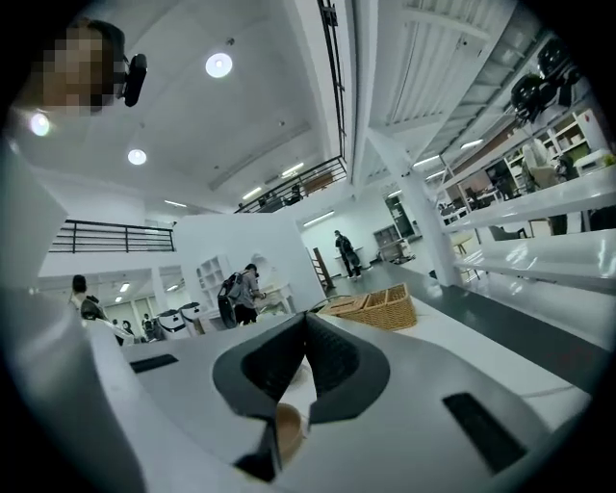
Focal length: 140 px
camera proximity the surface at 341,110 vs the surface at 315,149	the surface at 341,110
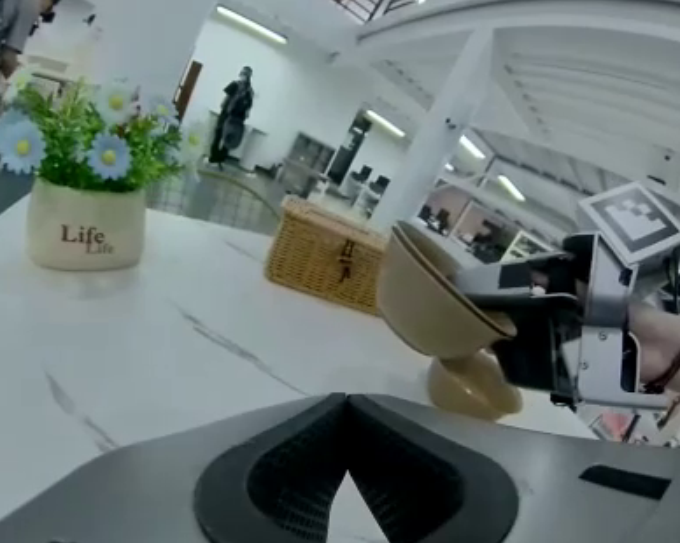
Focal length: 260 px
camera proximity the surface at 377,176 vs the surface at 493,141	the surface at 493,141
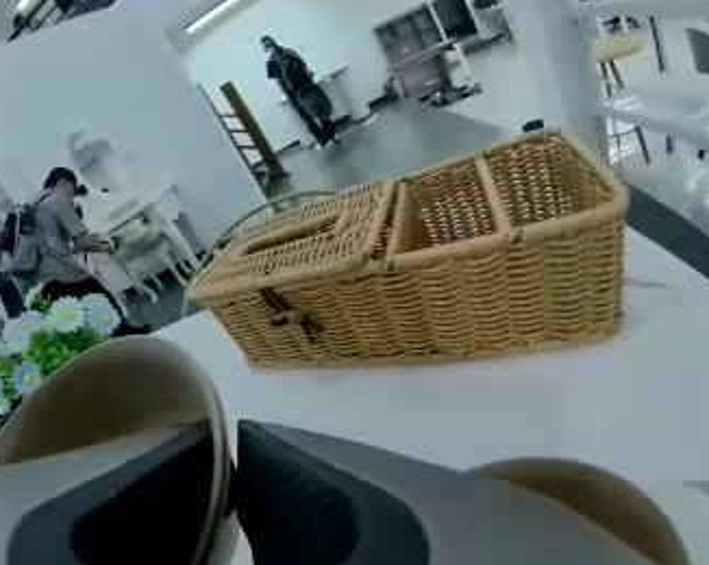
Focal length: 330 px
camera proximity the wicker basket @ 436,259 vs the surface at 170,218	the wicker basket @ 436,259
